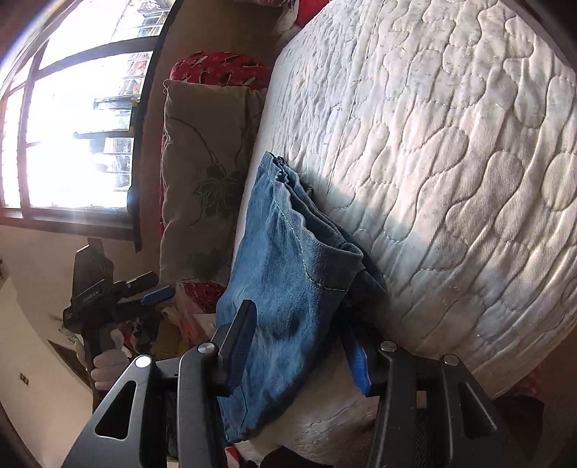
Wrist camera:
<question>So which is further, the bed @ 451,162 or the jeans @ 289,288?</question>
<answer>The jeans</answer>
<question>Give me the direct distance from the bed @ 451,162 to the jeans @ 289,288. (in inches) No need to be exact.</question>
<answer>4 in</answer>
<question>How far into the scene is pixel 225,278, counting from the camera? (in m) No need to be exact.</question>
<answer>0.72 m</answer>
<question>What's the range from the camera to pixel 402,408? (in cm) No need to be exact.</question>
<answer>5 cm</answer>
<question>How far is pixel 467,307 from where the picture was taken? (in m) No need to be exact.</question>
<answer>0.06 m</answer>
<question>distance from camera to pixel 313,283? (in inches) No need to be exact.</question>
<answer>4 in</answer>
